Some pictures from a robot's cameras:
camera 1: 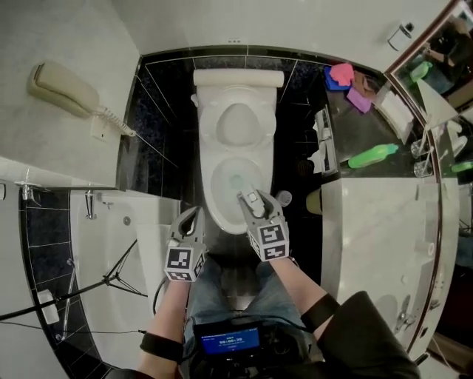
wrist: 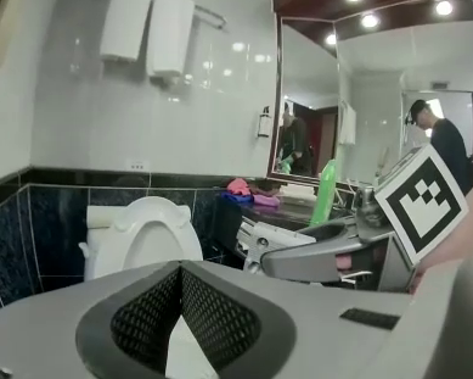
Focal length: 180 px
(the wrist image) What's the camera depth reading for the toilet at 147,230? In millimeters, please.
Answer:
518mm
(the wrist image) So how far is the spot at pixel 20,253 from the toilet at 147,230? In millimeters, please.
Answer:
431mm
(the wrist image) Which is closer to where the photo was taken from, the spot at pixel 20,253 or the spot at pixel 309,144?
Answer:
The spot at pixel 20,253
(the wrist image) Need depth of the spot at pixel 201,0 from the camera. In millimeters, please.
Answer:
615mm
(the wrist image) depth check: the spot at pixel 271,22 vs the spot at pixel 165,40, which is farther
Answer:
The spot at pixel 271,22
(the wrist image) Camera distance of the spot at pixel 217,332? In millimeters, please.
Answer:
79mm
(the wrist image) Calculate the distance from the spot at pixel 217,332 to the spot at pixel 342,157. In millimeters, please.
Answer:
1279mm
